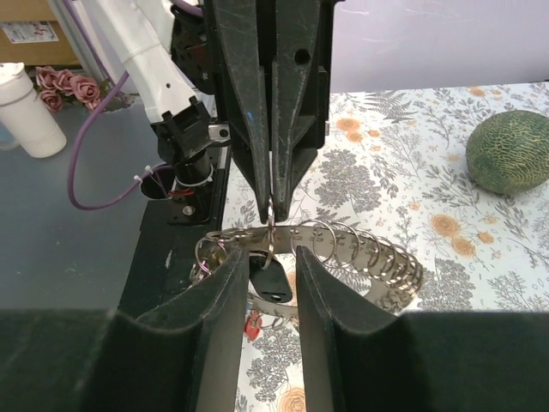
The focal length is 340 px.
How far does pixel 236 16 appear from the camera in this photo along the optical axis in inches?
6.43

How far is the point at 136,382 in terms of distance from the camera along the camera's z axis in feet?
0.129

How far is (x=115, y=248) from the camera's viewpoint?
512 millimetres

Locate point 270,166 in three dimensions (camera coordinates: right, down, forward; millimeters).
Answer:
(-2, -22, 168)

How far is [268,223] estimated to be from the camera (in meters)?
0.159

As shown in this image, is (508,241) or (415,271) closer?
(415,271)

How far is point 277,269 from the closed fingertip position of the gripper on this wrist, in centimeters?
2.0

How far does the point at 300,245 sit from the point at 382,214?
0.384 meters

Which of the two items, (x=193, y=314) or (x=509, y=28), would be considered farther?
(x=509, y=28)

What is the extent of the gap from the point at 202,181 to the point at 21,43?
0.643 meters

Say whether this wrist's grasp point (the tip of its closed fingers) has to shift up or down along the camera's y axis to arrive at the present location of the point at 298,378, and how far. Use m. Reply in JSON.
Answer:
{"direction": "down", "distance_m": 0.169}

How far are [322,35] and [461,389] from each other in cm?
20.2

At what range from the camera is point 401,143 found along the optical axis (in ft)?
2.037

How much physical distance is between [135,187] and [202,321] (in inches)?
22.84

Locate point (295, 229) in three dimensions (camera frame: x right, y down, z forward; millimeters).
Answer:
(10, 10, 163)

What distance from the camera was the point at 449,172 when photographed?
22.23 inches

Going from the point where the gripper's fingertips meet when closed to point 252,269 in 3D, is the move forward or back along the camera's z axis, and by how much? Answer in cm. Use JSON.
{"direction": "forward", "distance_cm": 2.1}

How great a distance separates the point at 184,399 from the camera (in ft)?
0.189

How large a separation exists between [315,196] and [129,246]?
0.986ft

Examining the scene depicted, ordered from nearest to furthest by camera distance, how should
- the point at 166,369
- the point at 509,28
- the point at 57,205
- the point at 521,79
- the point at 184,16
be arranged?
the point at 166,369
the point at 184,16
the point at 57,205
the point at 509,28
the point at 521,79

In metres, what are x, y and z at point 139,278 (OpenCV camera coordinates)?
(-0.191, 0.097, 0.474)

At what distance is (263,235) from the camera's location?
164 millimetres

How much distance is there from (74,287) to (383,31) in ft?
2.443

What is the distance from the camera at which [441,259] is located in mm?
459

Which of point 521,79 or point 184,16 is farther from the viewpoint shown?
point 521,79

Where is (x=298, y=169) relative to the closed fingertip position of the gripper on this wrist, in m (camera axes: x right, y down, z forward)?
(0.015, -0.043, 0.048)

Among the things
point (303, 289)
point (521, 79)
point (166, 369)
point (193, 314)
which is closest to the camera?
point (166, 369)
